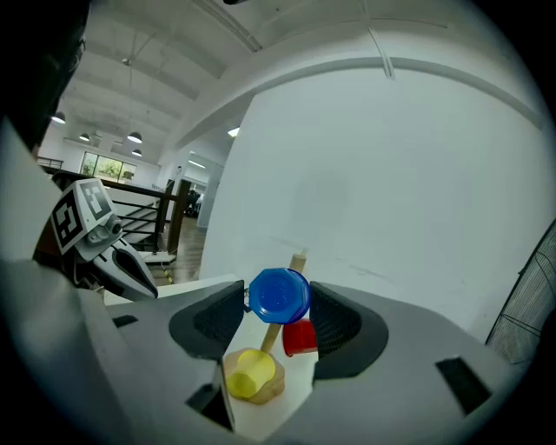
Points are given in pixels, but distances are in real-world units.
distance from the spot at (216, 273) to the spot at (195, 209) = 16.2 ft
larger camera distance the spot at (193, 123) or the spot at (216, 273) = The spot at (193, 123)
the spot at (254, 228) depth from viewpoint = 2.2 ft
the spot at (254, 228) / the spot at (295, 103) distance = 2.6 ft
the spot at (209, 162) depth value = 12.8 ft
